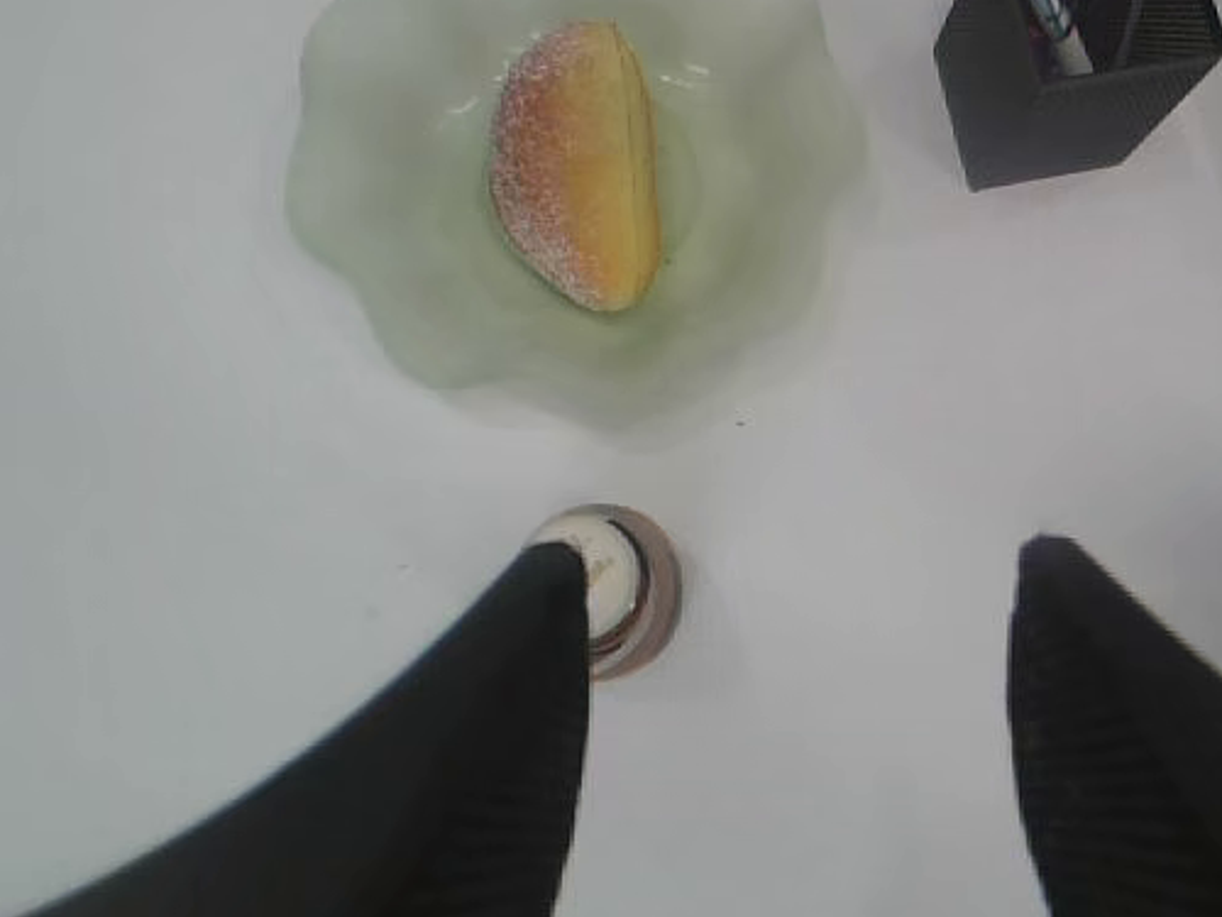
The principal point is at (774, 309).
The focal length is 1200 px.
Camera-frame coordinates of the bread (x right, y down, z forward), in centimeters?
-7.7, -5.0, 44.9
